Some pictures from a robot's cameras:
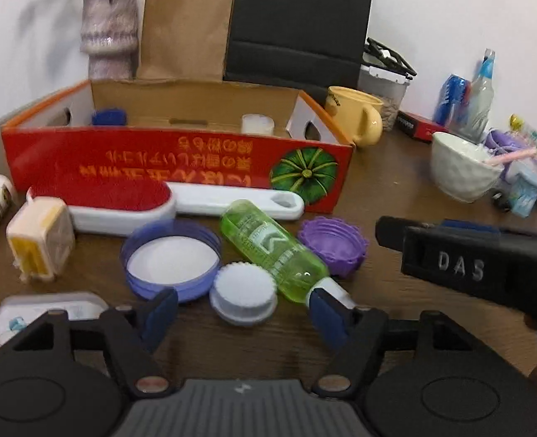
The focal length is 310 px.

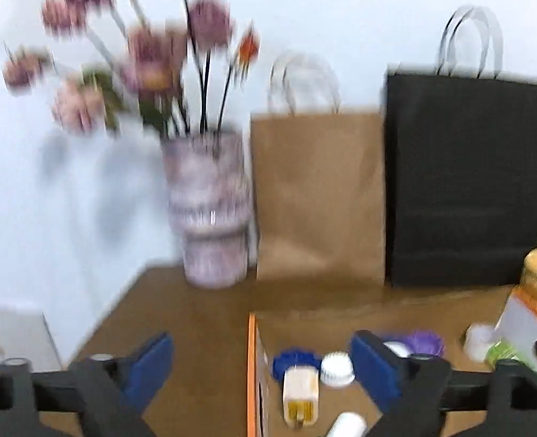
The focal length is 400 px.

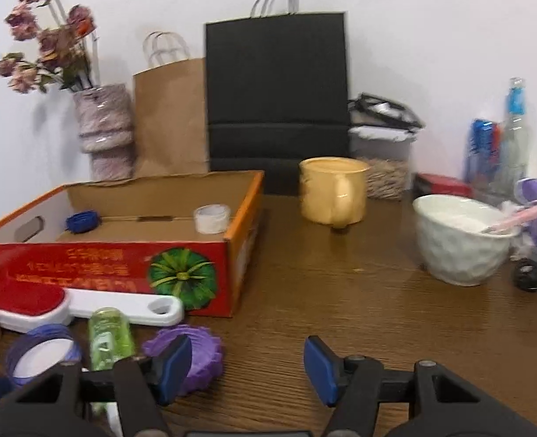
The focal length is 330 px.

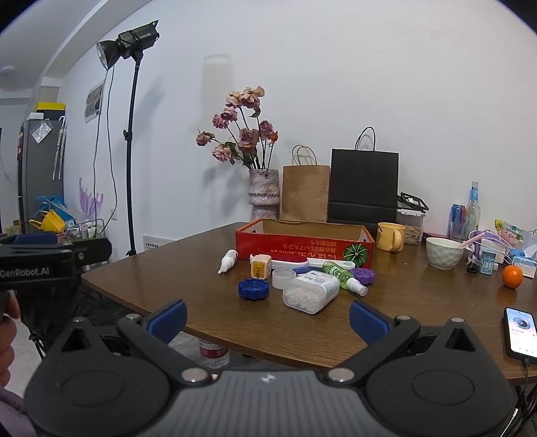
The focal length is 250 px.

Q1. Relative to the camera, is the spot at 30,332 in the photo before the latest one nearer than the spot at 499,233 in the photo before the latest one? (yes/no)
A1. Yes.

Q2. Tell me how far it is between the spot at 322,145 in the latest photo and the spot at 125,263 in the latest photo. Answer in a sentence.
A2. The spot at 322,145 in the latest photo and the spot at 125,263 in the latest photo are 84.2 cm apart.

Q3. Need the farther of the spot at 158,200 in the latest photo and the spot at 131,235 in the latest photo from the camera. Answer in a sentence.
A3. Of the spot at 158,200 in the latest photo and the spot at 131,235 in the latest photo, the one sitting further away is the spot at 158,200 in the latest photo.

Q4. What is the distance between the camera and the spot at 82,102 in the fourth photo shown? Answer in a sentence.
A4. Looking through the camera, the spot at 82,102 in the fourth photo shown is about 164.7 cm away.

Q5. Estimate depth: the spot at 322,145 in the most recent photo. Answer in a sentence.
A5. Measured from the camera, the spot at 322,145 in the most recent photo is 96.3 cm away.

